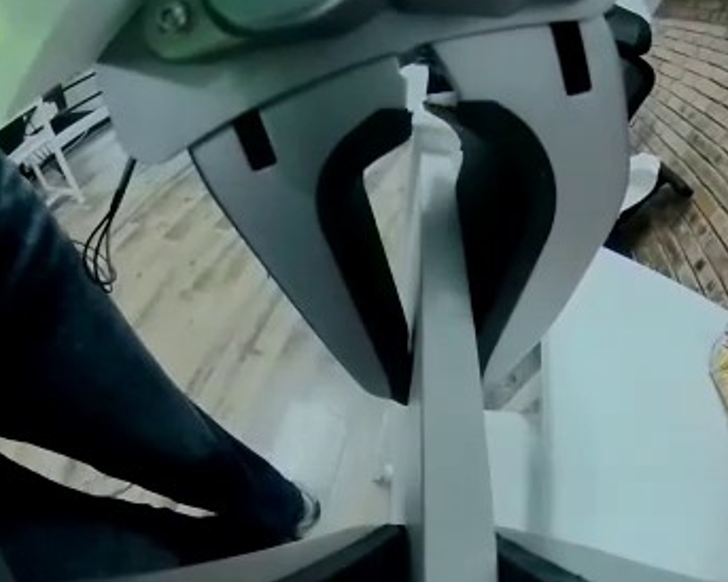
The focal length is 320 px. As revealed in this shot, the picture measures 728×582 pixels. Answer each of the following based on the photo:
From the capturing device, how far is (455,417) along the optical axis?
8.4 centimetres

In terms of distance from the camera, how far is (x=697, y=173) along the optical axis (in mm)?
668

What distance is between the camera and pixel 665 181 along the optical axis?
72.2 cm

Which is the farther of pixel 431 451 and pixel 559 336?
pixel 559 336

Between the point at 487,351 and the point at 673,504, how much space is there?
0.635 feet

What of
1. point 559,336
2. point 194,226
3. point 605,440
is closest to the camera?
point 605,440

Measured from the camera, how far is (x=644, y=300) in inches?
9.65

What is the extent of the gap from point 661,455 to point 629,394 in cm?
5.1

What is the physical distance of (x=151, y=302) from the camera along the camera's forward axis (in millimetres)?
1197

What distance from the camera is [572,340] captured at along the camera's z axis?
0.20 meters

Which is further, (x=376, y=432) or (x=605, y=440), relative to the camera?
(x=376, y=432)

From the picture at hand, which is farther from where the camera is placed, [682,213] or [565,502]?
[682,213]

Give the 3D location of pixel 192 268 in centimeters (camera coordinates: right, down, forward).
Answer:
(-70.3, -11.3, 132.0)

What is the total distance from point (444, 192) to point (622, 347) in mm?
198

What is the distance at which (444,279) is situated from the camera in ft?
0.38

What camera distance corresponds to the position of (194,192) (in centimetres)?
172.5

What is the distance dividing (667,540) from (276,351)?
3.491 ft

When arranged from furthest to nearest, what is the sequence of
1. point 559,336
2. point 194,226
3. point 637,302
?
point 194,226 → point 637,302 → point 559,336

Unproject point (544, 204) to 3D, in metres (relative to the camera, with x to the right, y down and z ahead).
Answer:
(0.044, -0.024, 0.074)

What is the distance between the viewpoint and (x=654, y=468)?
0.436 feet

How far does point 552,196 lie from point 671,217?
3.787 feet

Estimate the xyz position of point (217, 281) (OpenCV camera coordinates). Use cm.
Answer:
(-57.1, -5.3, 127.0)

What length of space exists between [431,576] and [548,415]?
15.1cm
